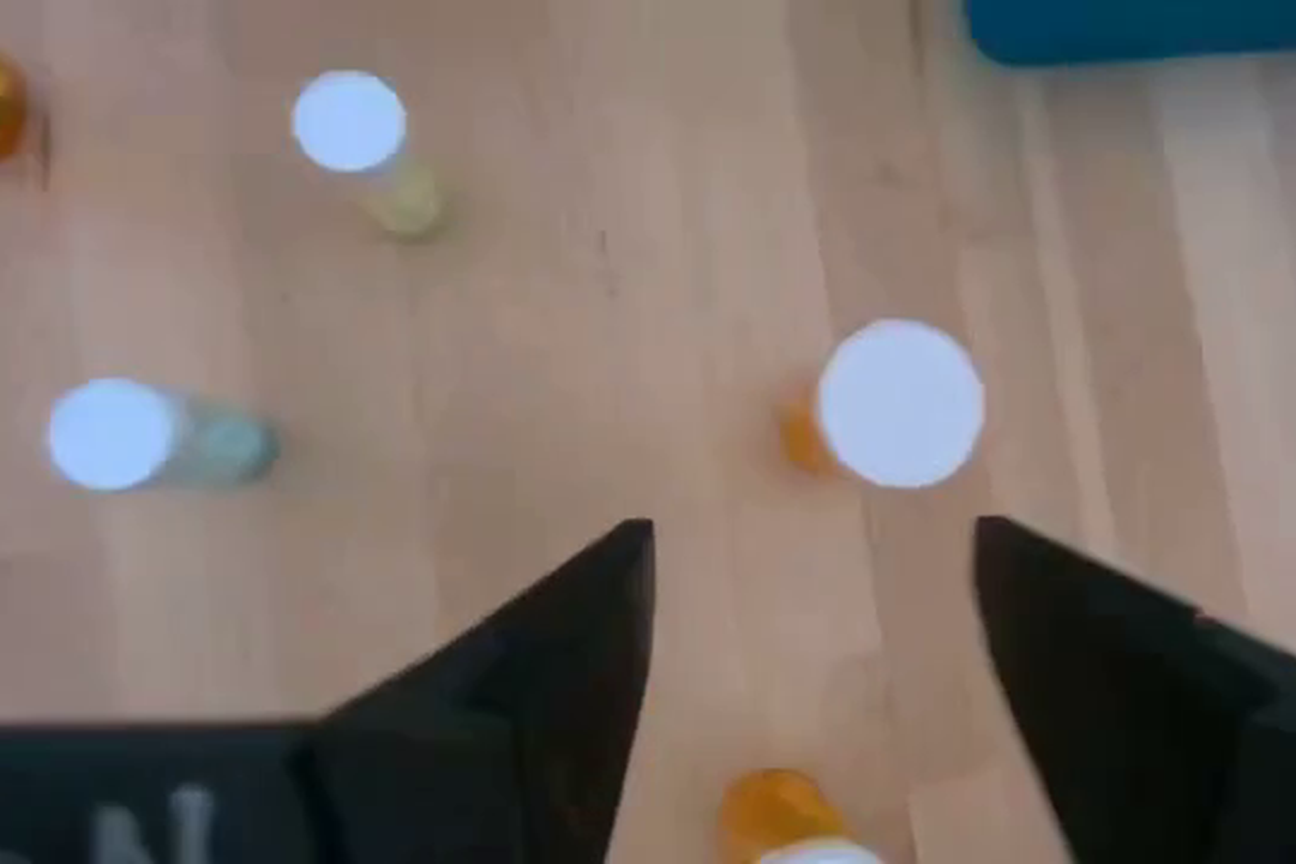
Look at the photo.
Check whether the width of the white cap near <898, 392> is under 0.08 m. Reply YES or NO. YES.
If I'm looking through this camera, how far away is the bottle cap near <114, 421>? Around 0.177 m.
